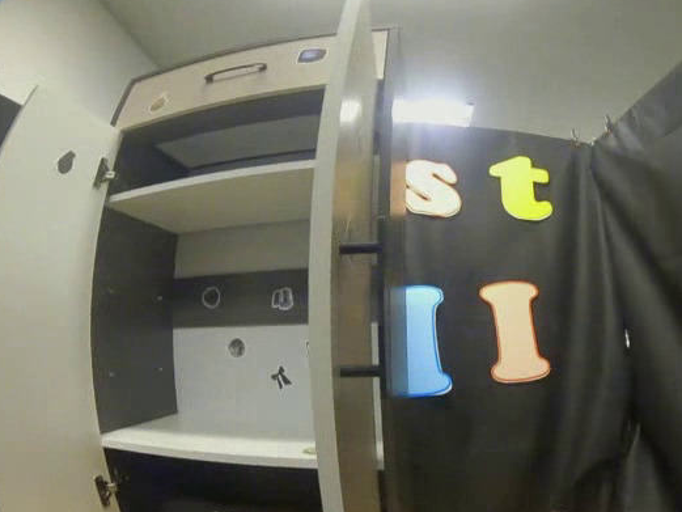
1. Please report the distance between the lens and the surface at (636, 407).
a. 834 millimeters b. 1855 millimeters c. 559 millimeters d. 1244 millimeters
a. 834 millimeters
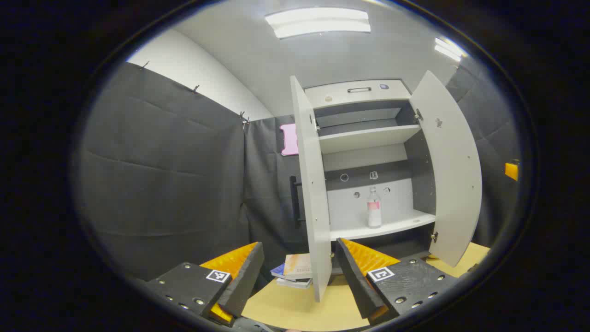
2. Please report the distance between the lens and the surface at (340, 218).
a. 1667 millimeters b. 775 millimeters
b. 775 millimeters
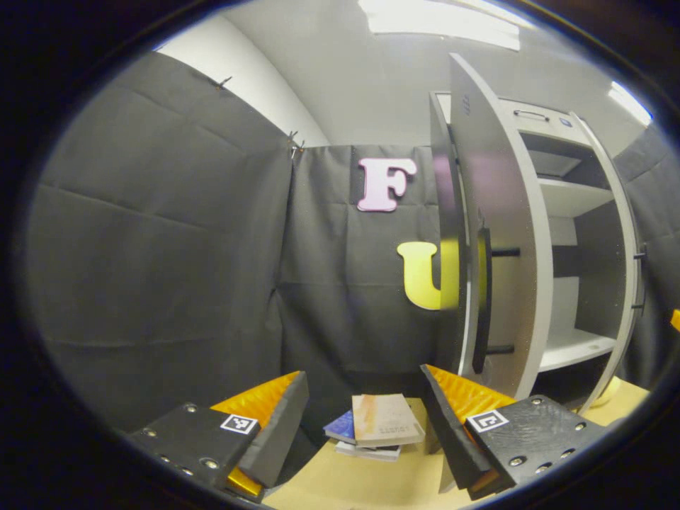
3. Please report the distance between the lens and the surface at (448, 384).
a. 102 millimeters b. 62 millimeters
a. 102 millimeters
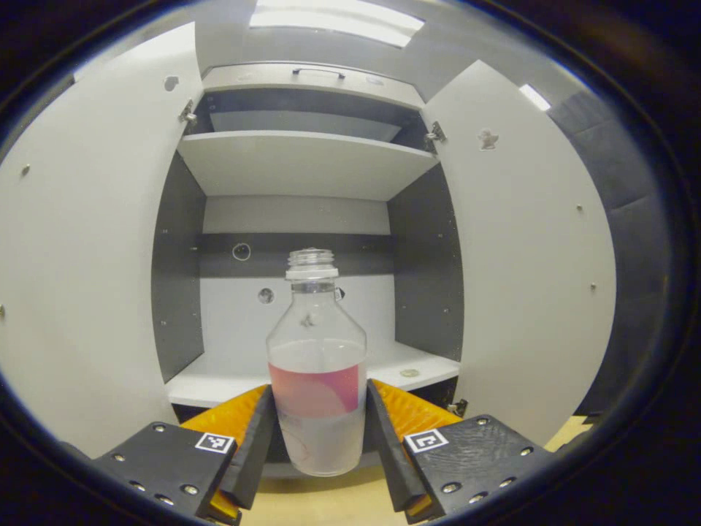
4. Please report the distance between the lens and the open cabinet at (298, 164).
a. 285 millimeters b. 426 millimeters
b. 426 millimeters
